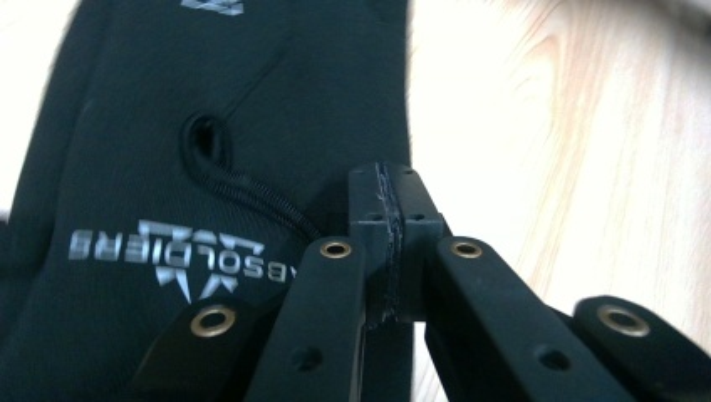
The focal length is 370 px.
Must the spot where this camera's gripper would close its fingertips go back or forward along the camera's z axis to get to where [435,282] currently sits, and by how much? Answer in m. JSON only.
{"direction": "back", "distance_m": 0.035}

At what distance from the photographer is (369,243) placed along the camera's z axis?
8.6cm

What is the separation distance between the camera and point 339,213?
0.107m

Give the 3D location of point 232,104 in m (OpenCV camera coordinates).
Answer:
(-0.036, -0.028, 0.105)

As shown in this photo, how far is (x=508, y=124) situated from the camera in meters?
0.168

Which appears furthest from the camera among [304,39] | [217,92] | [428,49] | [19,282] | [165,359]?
[428,49]

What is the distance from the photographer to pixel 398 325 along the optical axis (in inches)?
3.67

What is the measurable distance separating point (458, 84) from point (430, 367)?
0.404 ft

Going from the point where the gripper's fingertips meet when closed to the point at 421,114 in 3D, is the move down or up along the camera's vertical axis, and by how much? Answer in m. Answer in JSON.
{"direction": "up", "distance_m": 0.039}

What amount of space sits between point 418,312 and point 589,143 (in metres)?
0.147

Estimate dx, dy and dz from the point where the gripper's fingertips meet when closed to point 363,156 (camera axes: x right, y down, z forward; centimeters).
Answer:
(-0.7, -1.6, 0.7)

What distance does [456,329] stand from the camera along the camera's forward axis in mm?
65

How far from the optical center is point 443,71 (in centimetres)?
16.8

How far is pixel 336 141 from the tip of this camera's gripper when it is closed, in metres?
0.027

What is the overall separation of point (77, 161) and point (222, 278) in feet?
0.153

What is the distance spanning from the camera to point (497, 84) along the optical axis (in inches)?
6.92

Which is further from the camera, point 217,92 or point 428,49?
point 428,49

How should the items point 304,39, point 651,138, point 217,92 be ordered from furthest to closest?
point 651,138
point 304,39
point 217,92

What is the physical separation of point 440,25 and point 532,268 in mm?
123

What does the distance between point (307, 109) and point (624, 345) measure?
97mm

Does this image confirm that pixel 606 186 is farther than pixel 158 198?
Yes

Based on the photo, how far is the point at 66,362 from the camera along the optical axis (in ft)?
0.256

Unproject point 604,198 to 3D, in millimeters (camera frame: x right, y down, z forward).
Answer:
(116, -1, 169)

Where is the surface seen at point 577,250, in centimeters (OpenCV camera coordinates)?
(9.4, 2.1, 15.2)

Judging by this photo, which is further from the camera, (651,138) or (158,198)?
(651,138)

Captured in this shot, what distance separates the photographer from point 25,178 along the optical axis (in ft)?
0.287
